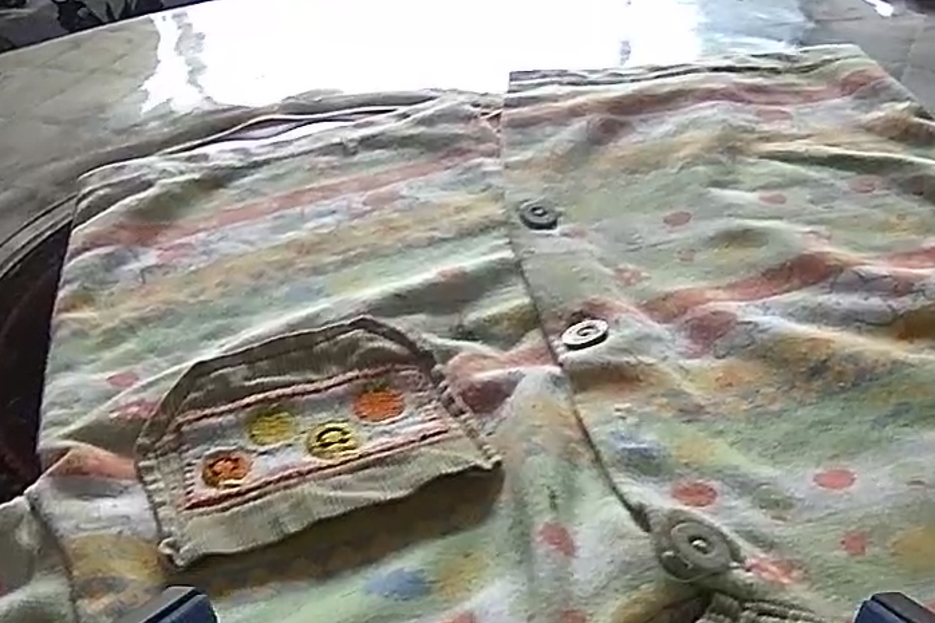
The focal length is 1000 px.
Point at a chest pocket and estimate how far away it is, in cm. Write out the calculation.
Pixel: (303, 429)
Edges: (142, 483), (445, 382)
Apparent size = √((445 - 142)² + (483 - 382)²) = 319 px
Real size ≈ 8.4 cm
Distance from the camera = focal length · real size / apparent size = 1000 · 8.4 / 319 = 26.3 cm
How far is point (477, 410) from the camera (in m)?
0.253
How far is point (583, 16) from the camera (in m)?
0.491
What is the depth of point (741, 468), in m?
0.226
